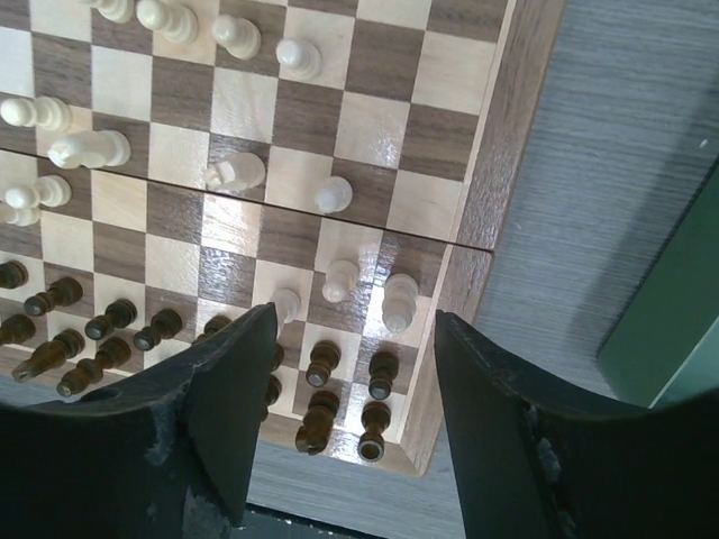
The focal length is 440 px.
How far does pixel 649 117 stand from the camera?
20.6 cm

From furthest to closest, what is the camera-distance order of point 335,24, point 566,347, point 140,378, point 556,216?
point 566,347 > point 556,216 > point 335,24 > point 140,378

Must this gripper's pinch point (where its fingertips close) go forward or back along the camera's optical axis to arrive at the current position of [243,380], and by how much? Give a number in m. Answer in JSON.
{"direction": "back", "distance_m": 0.039}

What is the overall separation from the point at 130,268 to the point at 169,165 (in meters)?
0.06

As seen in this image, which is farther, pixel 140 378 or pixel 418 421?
pixel 418 421

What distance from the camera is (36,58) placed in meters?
0.21

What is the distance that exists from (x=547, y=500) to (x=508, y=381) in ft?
0.08

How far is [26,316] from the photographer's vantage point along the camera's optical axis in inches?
10.11

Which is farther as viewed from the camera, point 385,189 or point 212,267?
point 212,267

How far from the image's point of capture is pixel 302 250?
22.1cm

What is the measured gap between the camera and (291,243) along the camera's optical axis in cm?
22.0

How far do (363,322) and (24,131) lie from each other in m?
0.20

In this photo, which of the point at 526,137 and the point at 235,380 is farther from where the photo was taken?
the point at 526,137

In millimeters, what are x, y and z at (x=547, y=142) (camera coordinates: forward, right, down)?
(215, 92, -62)

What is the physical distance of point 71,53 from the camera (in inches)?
8.12

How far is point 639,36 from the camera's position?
19.7 cm

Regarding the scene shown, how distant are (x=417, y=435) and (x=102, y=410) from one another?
0.692 ft

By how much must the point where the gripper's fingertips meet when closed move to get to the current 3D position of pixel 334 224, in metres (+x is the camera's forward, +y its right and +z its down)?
(0.065, -0.010, -0.040)

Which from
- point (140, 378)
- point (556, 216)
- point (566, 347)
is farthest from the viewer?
point (566, 347)

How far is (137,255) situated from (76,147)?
6.7cm

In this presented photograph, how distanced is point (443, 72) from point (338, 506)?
0.916ft

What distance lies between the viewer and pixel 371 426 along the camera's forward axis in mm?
229

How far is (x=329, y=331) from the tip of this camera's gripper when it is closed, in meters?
0.09

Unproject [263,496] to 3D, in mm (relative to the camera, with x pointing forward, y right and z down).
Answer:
(309, -69, 161)

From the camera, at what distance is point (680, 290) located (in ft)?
0.65

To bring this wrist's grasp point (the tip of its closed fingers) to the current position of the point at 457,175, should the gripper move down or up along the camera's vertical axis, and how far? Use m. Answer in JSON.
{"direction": "up", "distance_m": 0.061}

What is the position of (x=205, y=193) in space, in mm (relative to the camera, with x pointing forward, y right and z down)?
(218, -78, -37)
